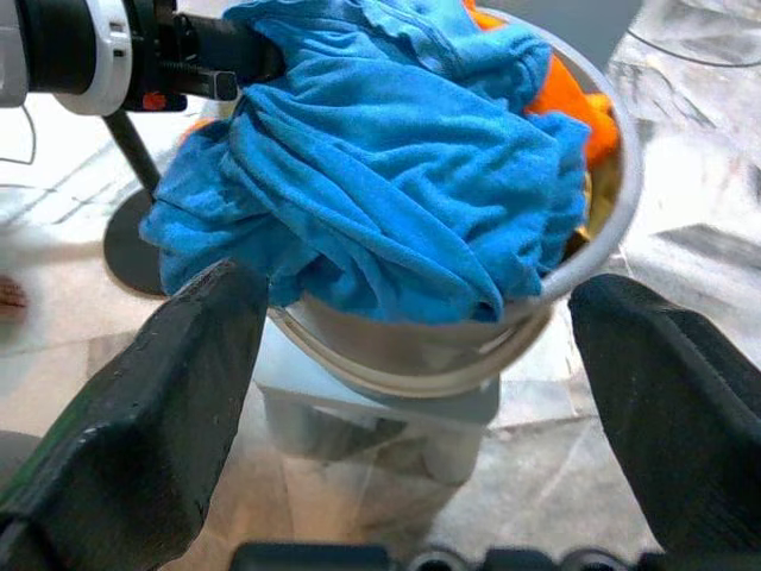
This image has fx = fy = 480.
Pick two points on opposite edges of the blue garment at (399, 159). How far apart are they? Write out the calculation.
Actual size ≈ 23.4 cm
Opposite edges: (182, 146), (583, 170)
Size in pixels = √((583 - 182)² + (170 - 146)²) = 402 px
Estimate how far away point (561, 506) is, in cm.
75.3
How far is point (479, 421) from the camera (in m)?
0.55
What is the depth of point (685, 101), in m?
1.23
